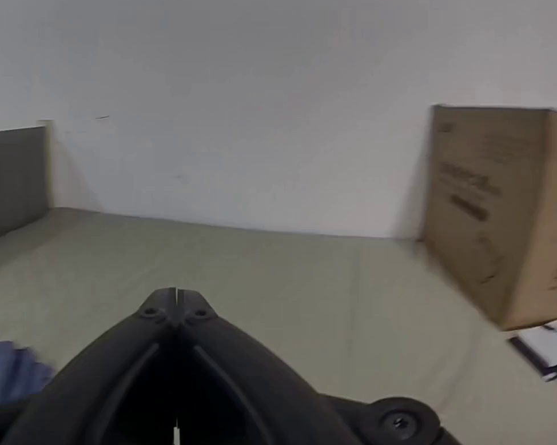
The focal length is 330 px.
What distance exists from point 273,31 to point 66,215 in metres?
1.061

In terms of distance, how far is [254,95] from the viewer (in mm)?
1064

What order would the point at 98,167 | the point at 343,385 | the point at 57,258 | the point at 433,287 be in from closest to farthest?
the point at 343,385 < the point at 57,258 < the point at 433,287 < the point at 98,167

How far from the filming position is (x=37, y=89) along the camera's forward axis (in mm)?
1001

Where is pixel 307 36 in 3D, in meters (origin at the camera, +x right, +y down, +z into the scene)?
(0.136, -0.621, 1.004)

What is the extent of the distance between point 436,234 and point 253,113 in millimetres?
777

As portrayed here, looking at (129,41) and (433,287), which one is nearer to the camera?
(433,287)

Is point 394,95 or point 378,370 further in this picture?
point 394,95

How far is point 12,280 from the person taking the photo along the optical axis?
60.7 cm

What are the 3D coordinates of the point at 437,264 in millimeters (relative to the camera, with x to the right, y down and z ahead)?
(528, 154, 1024)

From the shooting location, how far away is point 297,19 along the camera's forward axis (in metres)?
0.982

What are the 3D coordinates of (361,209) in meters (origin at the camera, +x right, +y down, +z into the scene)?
(0.309, -0.040, 1.212)

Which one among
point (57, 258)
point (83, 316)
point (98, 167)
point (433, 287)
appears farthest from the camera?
point (98, 167)

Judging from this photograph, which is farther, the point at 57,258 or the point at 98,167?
the point at 98,167

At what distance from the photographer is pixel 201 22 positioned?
38.09 inches

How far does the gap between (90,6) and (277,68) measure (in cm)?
78.5

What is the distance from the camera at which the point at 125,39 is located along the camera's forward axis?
967mm

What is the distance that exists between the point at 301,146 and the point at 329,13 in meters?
0.482

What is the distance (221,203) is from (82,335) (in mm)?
744

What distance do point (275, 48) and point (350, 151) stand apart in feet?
1.444

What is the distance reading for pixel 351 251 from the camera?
1.088 m

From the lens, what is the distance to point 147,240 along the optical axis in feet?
3.244

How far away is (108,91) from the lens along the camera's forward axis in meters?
1.032
